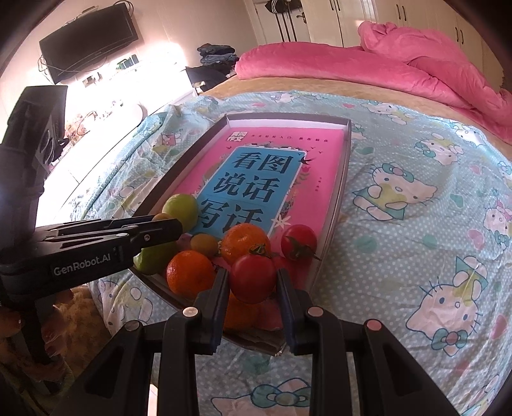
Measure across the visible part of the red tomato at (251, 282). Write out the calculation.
Physical span ≈ 2.9 cm
Opposite edges: (249, 303), (256, 254)
Apparent span = √((256 - 249)² + (303 - 254)²) = 49 px
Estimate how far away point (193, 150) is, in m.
0.284
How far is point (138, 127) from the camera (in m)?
0.538
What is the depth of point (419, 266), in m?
0.134
